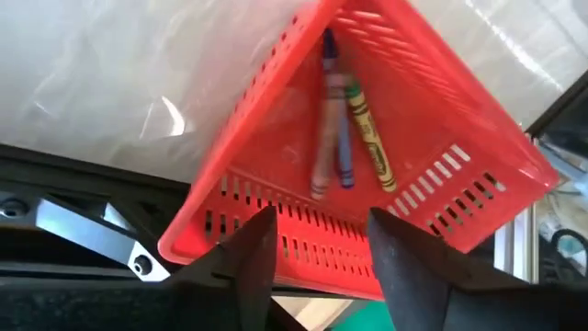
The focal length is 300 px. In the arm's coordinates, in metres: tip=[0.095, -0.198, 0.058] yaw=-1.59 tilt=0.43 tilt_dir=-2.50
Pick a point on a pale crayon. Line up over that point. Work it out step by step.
Pale crayon: at (323, 138)
Where the gripper would land: (280, 125)
Gap right in the image ≈ 0.023 m
Gap up in the image ≈ -0.008 m
Image right, in the arm's axes = (cos(yaw), sin(yaw)) = (cos(-1.59), sin(-1.59)) = (-0.019, -1.000)
Image up, in the arm's axes = (-sin(yaw), cos(yaw)) = (1.000, -0.019)
Move = gap right · image right + gap up · image up = 0.023 · (-0.019, -1.000) + (-0.008) · (1.000, -0.019) = (-0.008, -0.023) m
Goal = tip + move = (0.095, -0.198) + (-0.008, -0.023) = (0.087, -0.221) m
Distance to move = √((-0.008)² + (-0.023)²) = 0.024 m
Already lined up (within 0.02 m)? 0.024 ≥ 0.02, so no
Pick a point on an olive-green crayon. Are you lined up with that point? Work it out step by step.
Olive-green crayon: at (369, 142)
Where the gripper would land: (280, 125)
Gap right in the image ≈ 0.051 m
Gap up in the image ≈ -0.016 m
Image right, in the arm's axes = (cos(yaw), sin(yaw)) = (cos(-1.59), sin(-1.59)) = (-0.019, -1.000)
Image up, in the arm's axes = (-sin(yaw), cos(yaw)) = (1.000, -0.019)
Move = gap right · image right + gap up · image up = 0.051 · (-0.019, -1.000) + (-0.016) · (1.000, -0.019) = (-0.017, -0.051) m
Goal = tip + move = (0.095, -0.198) + (-0.017, -0.051) = (0.078, -0.249) m
Distance to move = √((-0.017)² + (-0.051)²) = 0.054 m
Lined up (within 0.02 m)? 0.054 ≥ 0.02, so no
